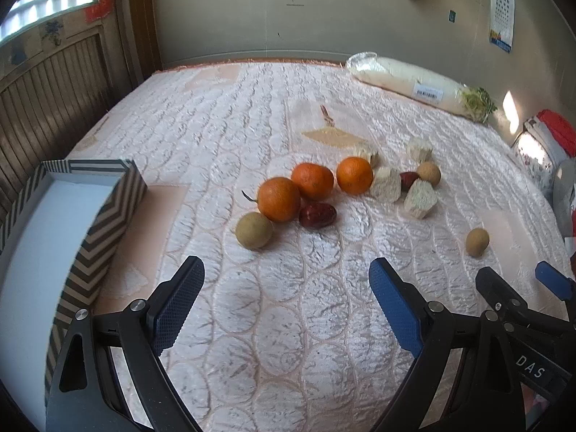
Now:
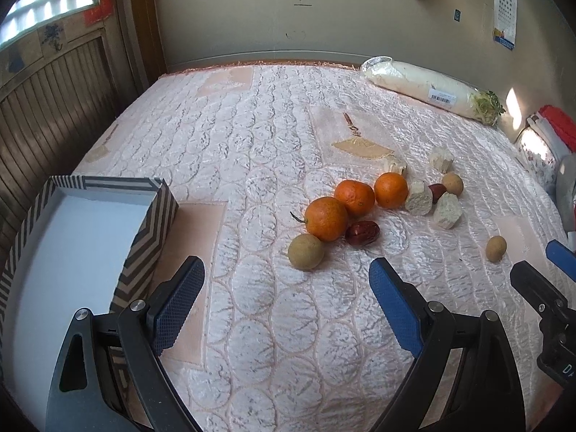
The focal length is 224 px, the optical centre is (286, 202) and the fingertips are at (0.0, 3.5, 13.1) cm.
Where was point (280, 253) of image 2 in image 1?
[231, 232]
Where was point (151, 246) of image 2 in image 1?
[115, 220]
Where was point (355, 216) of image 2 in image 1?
[311, 198]
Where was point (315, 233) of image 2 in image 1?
[264, 212]
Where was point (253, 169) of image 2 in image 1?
[220, 155]
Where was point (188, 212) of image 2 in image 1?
[155, 193]
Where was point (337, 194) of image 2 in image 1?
[292, 176]
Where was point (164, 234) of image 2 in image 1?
[131, 212]
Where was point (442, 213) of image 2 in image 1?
[413, 200]
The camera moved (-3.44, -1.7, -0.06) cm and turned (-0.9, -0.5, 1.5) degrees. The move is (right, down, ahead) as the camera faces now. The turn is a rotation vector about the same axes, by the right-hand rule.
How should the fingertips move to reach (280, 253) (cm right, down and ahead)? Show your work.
Match in image 1: (231, 232)
Lens distortion: small
With the camera's turn undone = (231, 232) rotated by (0.9, 0.5, -1.5) degrees = (234, 230)
Parallax in x = 234 − 280 = -46 px
Pixels from centre = 234 − 286 = -52 px
Depth = (focal length × move right − pixels from centre × move ahead) ÷ parallax = (224 × (-3.44) − (-52) × (-0.06)) ÷ (-46) = (-770.56 − 3.12) ÷ (-46) = -773.68 ÷ (-46) = 16.8 cm
Right of the camera = (x − centre x) × depth ÷ focal length = (280 − 286) × 16.8 ÷ 224 = -0.5 cm
Down from the camera = (y − centre y) × depth ÷ focal length = (253 − 202) × 16.8 ÷ 224 = 3.8 cm
Offset = (right, down, depth) − fingertips = (-0.5, 3.8, 16.8) − (0.0, 3.5, 13.1) = (-0.5, 0.3, 3.7) cm
If I closed now, would that point be between the fingertips? no
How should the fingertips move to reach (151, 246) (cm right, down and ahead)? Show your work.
Match in image 1: (115, 220)
Lens distortion: too large to triangulate
Estimated depth ≈ 14.3 cm
Right of the camera ≈ -10.1 cm
Down from the camera ≈ 3.2 cm
Offset = (right, down, depth) − fingertips = (-10.1, 3.2, 14.3) − (0.0, 3.5, 13.1) = (-10.1, -0.3, 1.2) cm
If I closed now, would that point be between the fingertips? no
